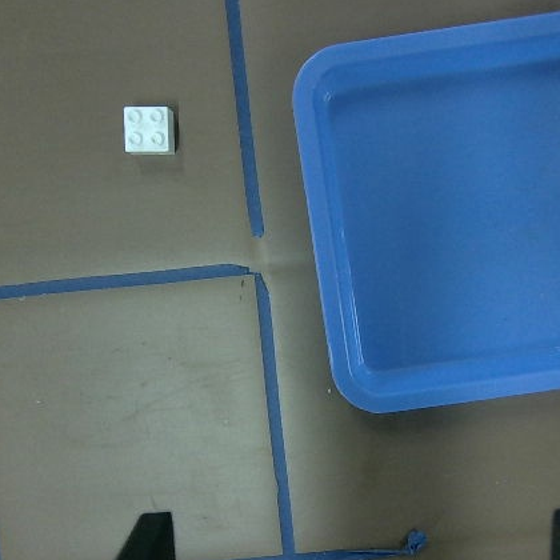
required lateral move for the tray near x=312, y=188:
Left
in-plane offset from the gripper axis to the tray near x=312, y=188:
Left 1.9cm / up 10.1cm
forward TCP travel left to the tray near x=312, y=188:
29.5cm
